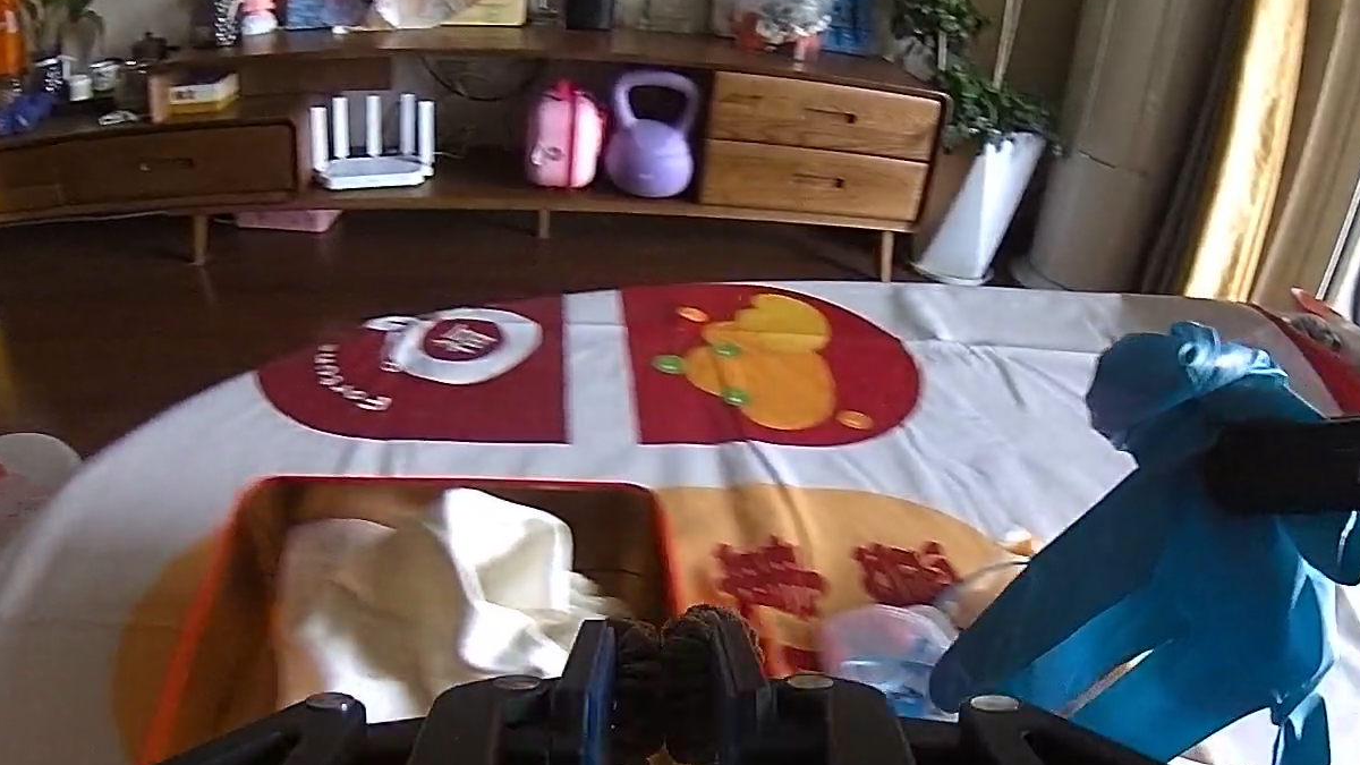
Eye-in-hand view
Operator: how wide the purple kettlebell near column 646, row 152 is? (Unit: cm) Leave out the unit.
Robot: 15.3
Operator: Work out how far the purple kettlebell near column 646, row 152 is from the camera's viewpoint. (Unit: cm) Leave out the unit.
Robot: 166.7
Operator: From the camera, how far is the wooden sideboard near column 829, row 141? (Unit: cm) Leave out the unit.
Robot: 168.0
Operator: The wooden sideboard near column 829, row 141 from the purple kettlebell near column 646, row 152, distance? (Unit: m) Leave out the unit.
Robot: 0.383
